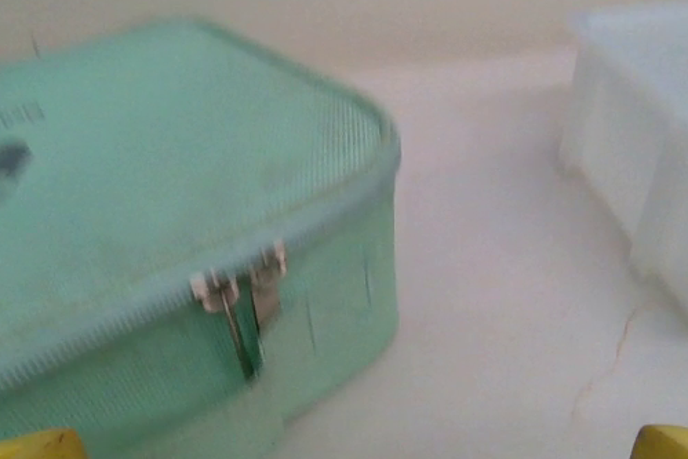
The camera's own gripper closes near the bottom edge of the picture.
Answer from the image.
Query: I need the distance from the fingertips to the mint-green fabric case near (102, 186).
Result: Approximately 0.131 meters.
